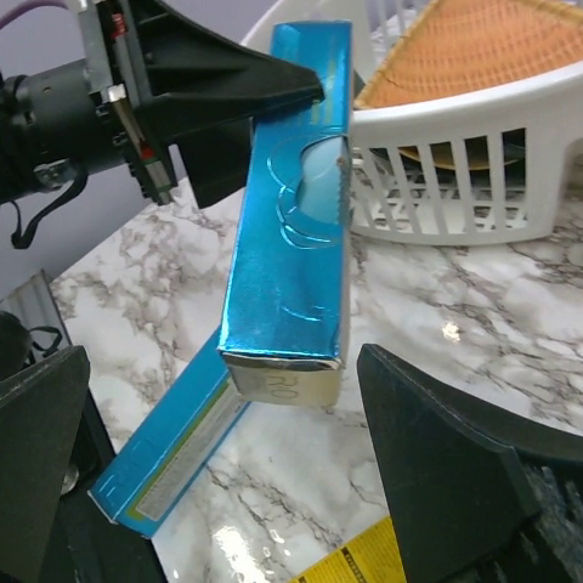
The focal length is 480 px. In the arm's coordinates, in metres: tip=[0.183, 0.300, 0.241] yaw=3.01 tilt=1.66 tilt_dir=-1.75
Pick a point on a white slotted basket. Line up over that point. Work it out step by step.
White slotted basket: pixel (567, 114)
Spot straight below the gripper: (366, 543)
Gap right in the image ≈ 0.184 m
Gap up in the image ≈ 0.180 m
Image right, in the arm's axes = (cos(yaw), sin(yaw)) = (cos(3.01), sin(3.01)) = (-0.991, 0.131)
Image up, in the arm's axes = (-sin(yaw), cos(yaw)) = (-0.131, -0.991)
Move = gap right × image right + gap up × image up = 0.184 × (-0.991, 0.131) + 0.180 × (-0.131, -0.991) = (-0.206, -0.154) m
New position = tip + move = (0.183, 0.300) + (-0.206, -0.154) = (-0.023, 0.146) m
Length of the move = √((-0.206)² + (-0.154)²) = 0.257 m
Lined up before the move (within 0.02 m)? 0.257 ≥ 0.02, so no
